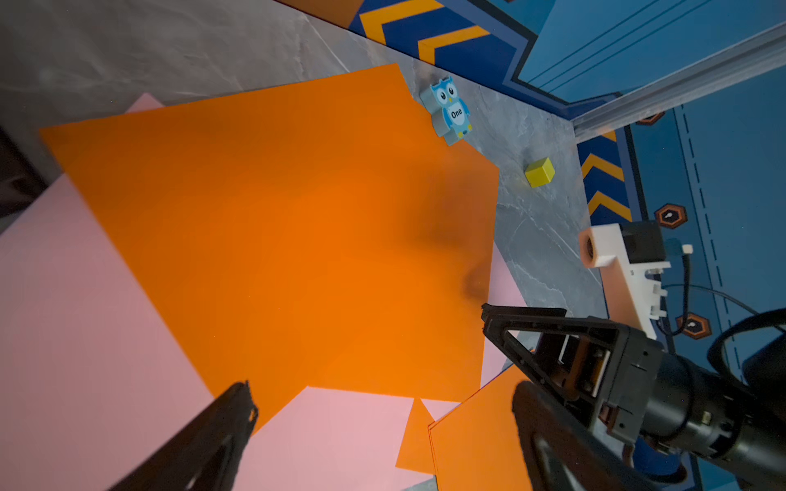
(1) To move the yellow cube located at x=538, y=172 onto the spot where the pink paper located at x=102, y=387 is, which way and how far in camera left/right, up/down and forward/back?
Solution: 0.40 metres to the left, 0.18 metres down, 0.28 metres back
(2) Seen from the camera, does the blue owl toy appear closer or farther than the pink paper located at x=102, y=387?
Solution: Farther
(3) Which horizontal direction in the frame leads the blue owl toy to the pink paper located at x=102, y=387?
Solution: Left
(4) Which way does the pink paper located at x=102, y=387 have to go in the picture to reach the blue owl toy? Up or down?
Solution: Up
